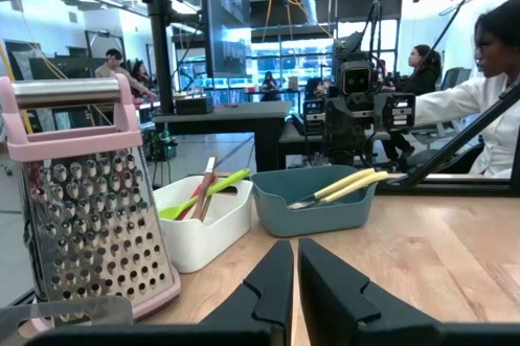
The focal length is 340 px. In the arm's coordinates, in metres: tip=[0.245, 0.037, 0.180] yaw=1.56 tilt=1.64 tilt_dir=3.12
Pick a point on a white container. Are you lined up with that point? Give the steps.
White container: at (199, 239)
Spot straight below the gripper: below the picture
Gap right in the picture ≈ -0.096 m
Gap up in the picture ≈ 0.316 m
Picture right, in the arm's axes = (cos(yaw), sin(yaw)) = (cos(1.56), sin(1.56)) = (0.011, 1.000)
Picture up, in the arm's axes = (-sin(yaw), cos(yaw)) = (-1.000, 0.011)
Move = gap right × picture right + gap up × picture up = -0.096 × (0.011, 1.000) + 0.316 × (-1.000, 0.011) = (-0.317, -0.093) m
New position = tip + move = (0.245, 0.037) + (-0.317, -0.093) = (-0.072, -0.056) m
Length of the move = √((-0.317)² + (-0.093)²) = 0.330 m
Lined up (within 0.02 m)? 0.330 ≥ 0.02, so no
